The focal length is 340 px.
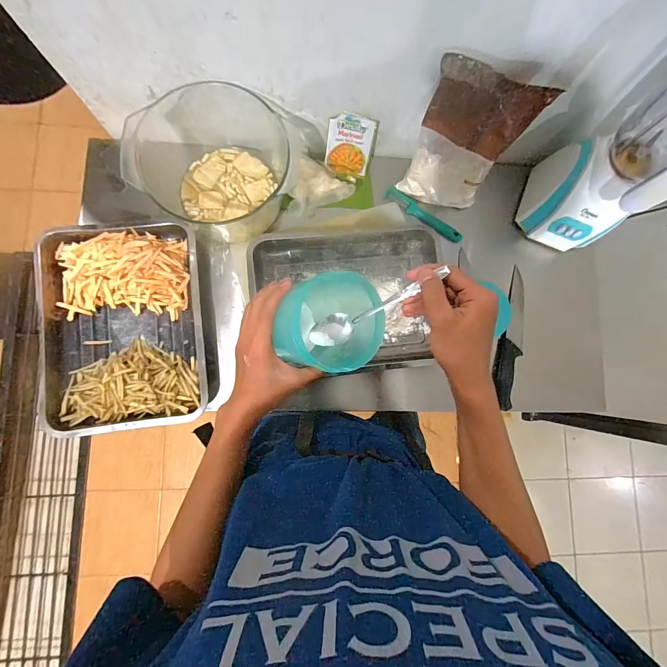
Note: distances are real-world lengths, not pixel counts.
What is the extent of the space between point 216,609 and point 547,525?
1.701m

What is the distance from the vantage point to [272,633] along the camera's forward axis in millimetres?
185

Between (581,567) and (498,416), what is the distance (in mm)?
1599

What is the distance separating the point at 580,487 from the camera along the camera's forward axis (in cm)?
142.9

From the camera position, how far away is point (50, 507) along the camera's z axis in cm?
127.7

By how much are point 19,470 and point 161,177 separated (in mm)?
1301

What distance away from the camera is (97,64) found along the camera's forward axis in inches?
18.94

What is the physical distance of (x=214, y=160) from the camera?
1.989 feet

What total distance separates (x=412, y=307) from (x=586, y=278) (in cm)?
53.1

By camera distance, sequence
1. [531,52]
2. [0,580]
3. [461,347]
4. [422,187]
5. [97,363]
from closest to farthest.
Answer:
[461,347], [531,52], [97,363], [422,187], [0,580]

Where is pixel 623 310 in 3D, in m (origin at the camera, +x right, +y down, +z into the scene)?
(0.812, -0.065, 0.940)

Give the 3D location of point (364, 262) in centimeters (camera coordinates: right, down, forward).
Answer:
(6.0, -13.4, 63.7)

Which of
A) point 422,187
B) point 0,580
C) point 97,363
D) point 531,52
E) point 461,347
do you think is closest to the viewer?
point 461,347

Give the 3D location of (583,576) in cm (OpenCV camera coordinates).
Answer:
(102.2, 99.3, 137.2)

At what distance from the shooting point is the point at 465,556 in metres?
0.246

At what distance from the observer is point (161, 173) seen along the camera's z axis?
63.5 cm

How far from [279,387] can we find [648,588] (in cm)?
198.1

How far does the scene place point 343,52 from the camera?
0.459m

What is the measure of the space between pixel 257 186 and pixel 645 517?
2012 mm

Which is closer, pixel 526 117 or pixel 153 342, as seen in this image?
pixel 526 117

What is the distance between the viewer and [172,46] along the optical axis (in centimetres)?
45.4

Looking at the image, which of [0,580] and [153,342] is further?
[0,580]

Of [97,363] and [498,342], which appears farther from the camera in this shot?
[498,342]
